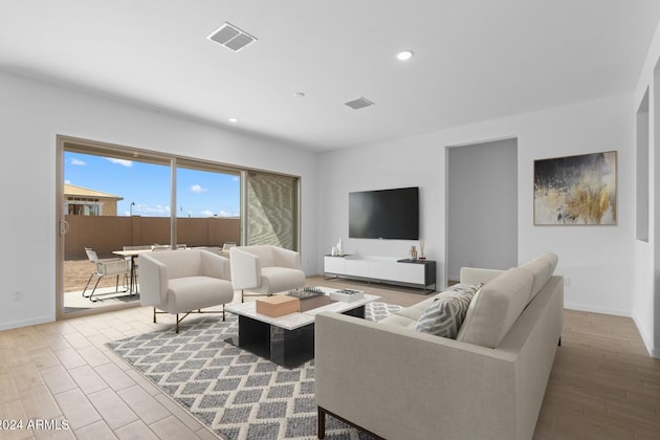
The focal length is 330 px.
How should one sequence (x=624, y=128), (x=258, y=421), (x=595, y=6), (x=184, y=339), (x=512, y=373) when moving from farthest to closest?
(x=624, y=128)
(x=184, y=339)
(x=595, y=6)
(x=258, y=421)
(x=512, y=373)

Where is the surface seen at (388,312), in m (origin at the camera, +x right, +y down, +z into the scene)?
(0.68, 1.09, 3.87)

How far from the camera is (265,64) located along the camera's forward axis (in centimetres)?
312

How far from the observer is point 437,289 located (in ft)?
17.3

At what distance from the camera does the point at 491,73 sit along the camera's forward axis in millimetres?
3295

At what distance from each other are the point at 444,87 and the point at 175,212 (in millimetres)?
3858

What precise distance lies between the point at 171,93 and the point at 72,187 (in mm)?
1576

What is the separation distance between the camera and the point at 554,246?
4233mm

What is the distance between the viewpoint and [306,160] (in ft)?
22.1

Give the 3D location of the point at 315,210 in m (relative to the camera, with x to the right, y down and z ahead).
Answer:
(-0.30, -0.21, 6.94)

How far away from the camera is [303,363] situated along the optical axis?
2.50m

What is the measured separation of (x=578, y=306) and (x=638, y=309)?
65 cm

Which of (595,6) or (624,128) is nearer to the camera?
(595,6)

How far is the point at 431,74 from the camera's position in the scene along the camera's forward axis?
131 inches

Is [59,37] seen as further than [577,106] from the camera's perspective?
No

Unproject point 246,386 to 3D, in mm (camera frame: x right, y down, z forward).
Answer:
(-547, 1088, 2146)

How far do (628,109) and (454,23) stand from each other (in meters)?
2.82

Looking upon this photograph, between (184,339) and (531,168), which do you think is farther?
(531,168)

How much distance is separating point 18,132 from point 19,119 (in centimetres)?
13

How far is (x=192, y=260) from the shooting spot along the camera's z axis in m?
3.95

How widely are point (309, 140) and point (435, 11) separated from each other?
12.4ft

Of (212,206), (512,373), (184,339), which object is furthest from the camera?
(212,206)

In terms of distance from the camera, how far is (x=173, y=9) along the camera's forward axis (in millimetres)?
2332
